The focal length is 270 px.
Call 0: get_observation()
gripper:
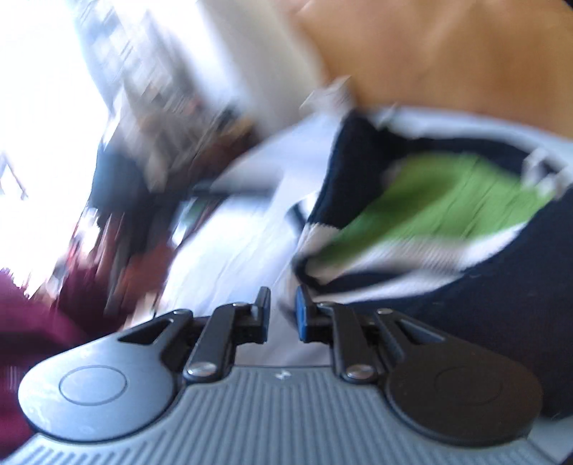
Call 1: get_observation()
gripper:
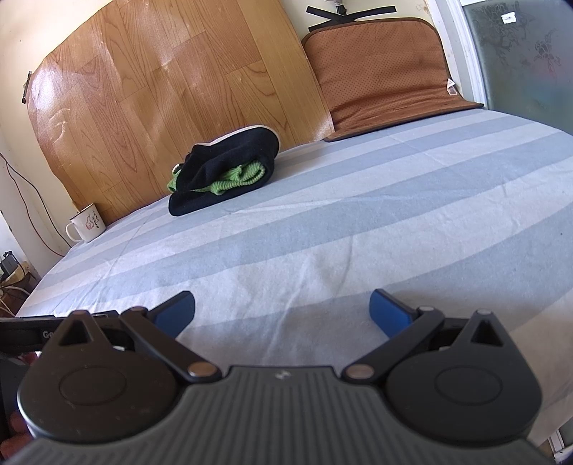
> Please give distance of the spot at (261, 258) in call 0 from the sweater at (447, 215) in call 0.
In the real scene, the spot at (261, 258) in call 0 and the sweater at (447, 215) in call 0 are separated by 25.7 centimeters, point to point.
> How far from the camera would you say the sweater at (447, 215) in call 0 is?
The z-distance from the camera to the sweater at (447, 215) in call 0 is 27.4 centimeters.
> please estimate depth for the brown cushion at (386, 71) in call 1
The estimated depth of the brown cushion at (386, 71) in call 1 from the camera is 46.0 centimeters.
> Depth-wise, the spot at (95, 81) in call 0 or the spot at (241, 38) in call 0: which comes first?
Out of the spot at (95, 81) in call 0 and the spot at (241, 38) in call 0, closest to the camera is the spot at (241, 38) in call 0.
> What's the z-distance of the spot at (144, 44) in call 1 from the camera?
The camera's distance to the spot at (144, 44) in call 1 comes out to 39.5 centimeters.
